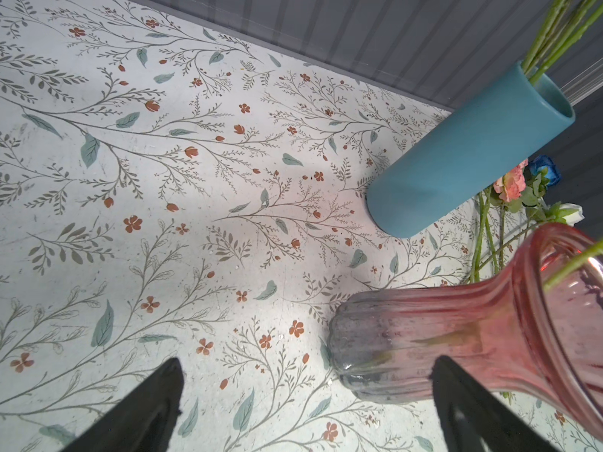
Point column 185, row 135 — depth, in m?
0.321 meters
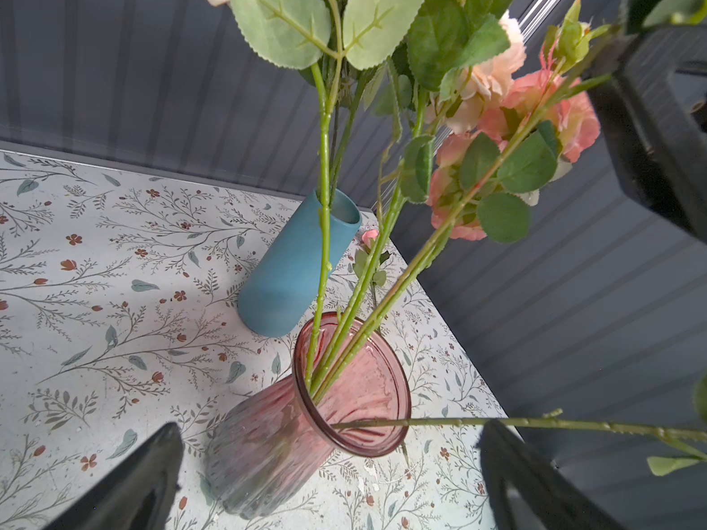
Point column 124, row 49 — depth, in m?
0.394 meters
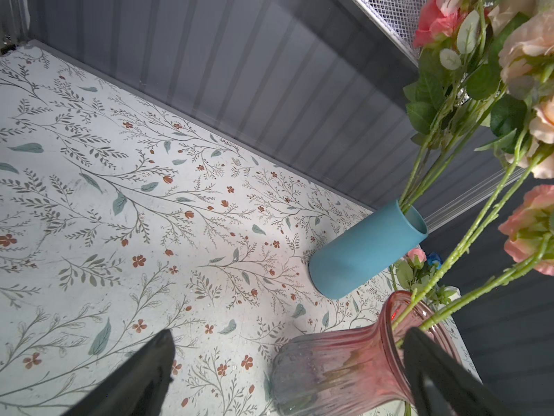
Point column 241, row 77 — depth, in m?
0.516 meters
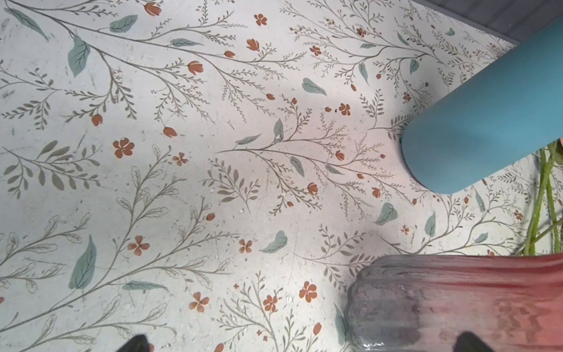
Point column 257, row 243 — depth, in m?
0.276 meters
